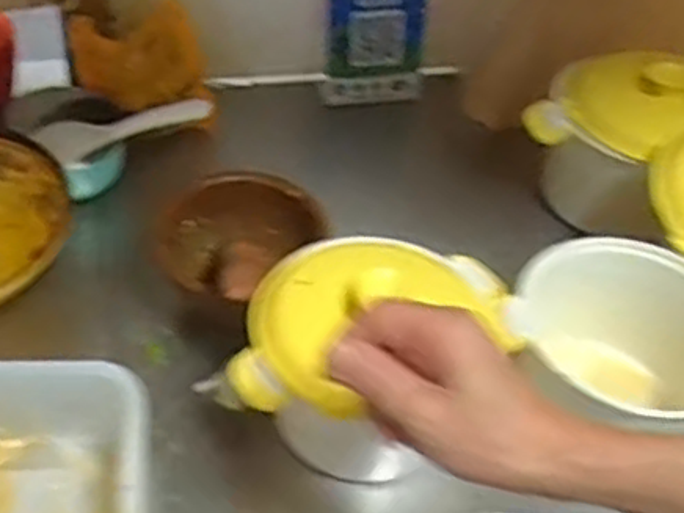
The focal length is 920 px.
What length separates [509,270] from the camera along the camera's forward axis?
3.548ft

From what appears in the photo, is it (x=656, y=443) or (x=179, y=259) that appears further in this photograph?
(x=179, y=259)

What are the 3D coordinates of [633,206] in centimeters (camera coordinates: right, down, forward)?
(27.2, -4.7, 89.8)

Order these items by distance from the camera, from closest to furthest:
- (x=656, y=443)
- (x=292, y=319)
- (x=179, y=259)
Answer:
(x=656, y=443) < (x=292, y=319) < (x=179, y=259)

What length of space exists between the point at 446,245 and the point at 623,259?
34.7cm

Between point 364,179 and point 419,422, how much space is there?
66.8 centimetres

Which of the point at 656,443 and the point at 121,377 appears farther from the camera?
the point at 121,377

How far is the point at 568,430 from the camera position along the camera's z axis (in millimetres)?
450

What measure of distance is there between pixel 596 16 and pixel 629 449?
2.721ft

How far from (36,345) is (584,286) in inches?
18.97

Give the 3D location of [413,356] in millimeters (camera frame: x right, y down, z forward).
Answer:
(35, 50, 463)

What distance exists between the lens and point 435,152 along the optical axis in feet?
3.49

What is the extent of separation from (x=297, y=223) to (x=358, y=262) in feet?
0.58

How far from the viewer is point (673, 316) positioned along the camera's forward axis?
2.555 ft

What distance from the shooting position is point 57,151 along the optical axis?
3.018 ft

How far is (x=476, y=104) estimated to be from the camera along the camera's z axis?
117.0 centimetres

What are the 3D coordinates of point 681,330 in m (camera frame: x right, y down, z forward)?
(0.277, 0.061, 0.784)

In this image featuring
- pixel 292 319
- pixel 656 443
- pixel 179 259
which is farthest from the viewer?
pixel 179 259

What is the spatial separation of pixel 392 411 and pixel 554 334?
408mm

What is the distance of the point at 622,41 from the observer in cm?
121.0

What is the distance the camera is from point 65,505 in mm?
660

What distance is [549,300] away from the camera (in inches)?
31.91
